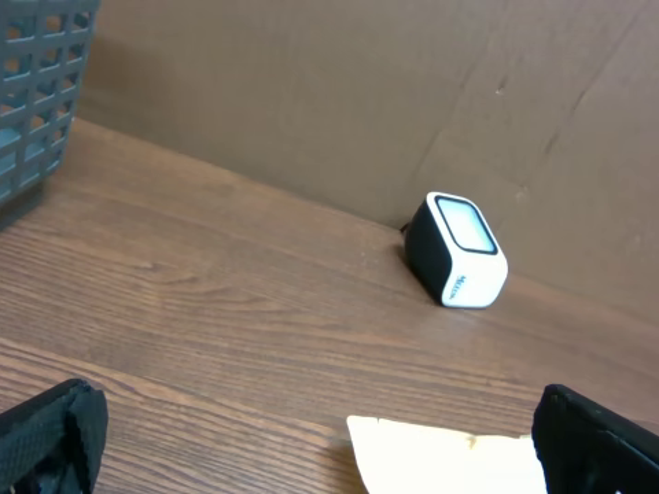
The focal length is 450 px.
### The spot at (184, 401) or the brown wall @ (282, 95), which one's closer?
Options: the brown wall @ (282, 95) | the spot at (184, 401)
the spot at (184, 401)

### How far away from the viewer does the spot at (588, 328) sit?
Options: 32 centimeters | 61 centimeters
61 centimeters

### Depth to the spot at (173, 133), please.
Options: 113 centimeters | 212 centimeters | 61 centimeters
61 centimeters

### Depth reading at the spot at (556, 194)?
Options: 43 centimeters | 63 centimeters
63 centimeters

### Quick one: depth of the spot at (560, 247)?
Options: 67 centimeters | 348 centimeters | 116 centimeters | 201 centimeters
67 centimeters

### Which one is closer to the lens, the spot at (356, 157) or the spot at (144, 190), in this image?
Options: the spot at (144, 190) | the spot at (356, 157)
the spot at (144, 190)

